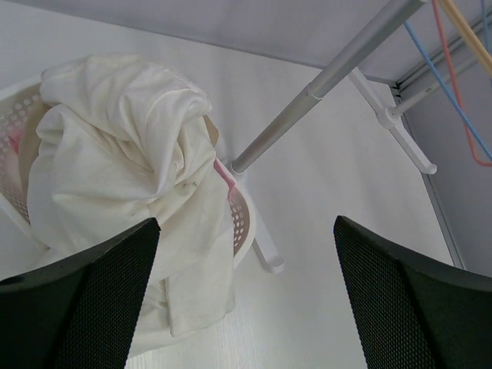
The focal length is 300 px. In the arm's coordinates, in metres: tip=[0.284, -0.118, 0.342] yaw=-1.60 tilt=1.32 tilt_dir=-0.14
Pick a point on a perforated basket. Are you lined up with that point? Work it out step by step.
Perforated basket: at (18, 98)
Spot straight below the gripper: (181, 268)
Offset right in the picture: about -0.204 m
Offset up in the picture: about 0.211 m
Picture right, in the arm's axes = (cos(yaw), sin(yaw)) = (cos(-1.60), sin(-1.60)) = (-0.029, -1.000)
Picture up, in the arm's axes = (-sin(yaw), cos(yaw)) = (1.000, -0.029)
Move = offset right * picture right + offset up * picture up = -0.204 * (-0.029, -1.000) + 0.211 * (1.000, -0.029) = (0.217, 0.198) m
Goal = tip + move = (0.284, -0.118) + (0.217, 0.198) = (0.501, 0.080) m
Length of the move = sqrt(0.217^2 + 0.198^2) = 0.294 m
Lined up (within 0.02 m)? 0.294 >= 0.02, so no
